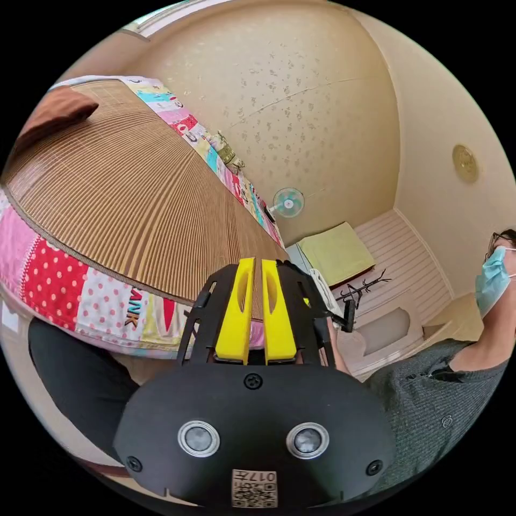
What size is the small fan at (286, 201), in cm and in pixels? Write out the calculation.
True size ≈ 40.3 cm
Endpoints: (273, 199), (303, 205)
Size in the image = √((303 − 273)² + (205 − 199)²) = 31 px
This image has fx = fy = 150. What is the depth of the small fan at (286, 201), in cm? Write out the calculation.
Depth = focal length × true size ÷ size in the image = 150 × 40.3 ÷ 31 = 195.0 cm
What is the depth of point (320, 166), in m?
1.810
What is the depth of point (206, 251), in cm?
56.9
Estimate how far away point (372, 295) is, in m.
2.352
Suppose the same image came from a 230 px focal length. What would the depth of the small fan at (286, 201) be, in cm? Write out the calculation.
Depth = focal length × true size ÷ size in the image = 230 × 40.3 ÷ 31 = 299.0 cm
